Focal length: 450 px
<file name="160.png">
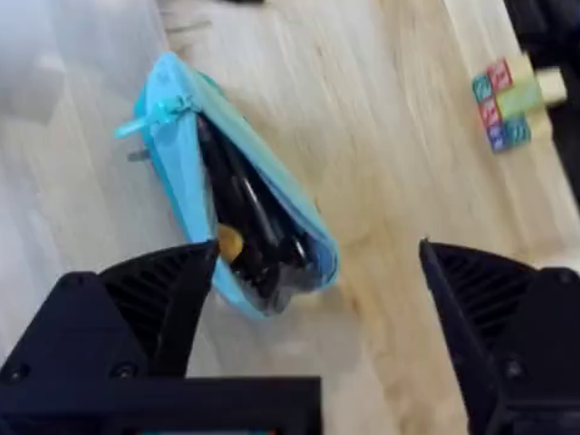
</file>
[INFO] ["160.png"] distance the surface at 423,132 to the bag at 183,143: 27.1 centimetres
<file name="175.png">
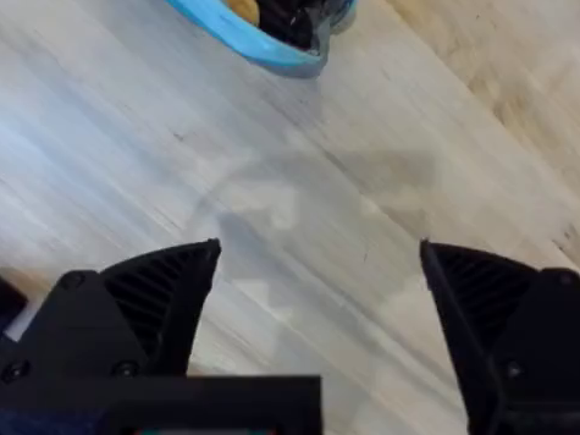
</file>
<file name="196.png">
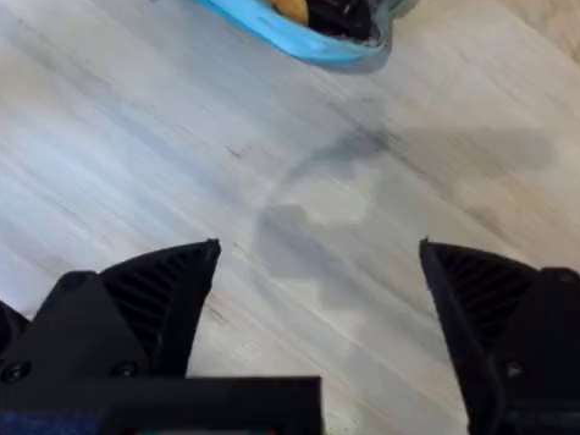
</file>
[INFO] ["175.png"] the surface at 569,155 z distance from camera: 41.9 centimetres
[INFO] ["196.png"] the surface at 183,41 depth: 35.6 centimetres
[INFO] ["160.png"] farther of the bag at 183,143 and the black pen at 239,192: the black pen
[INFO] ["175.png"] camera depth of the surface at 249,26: 30.1 centimetres
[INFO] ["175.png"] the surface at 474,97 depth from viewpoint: 40.6 centimetres
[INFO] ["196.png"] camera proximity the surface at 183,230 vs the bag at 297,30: the bag at 297,30
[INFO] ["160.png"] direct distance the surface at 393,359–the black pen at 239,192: 22.5 centimetres
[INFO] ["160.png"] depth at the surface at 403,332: 44.5 centimetres
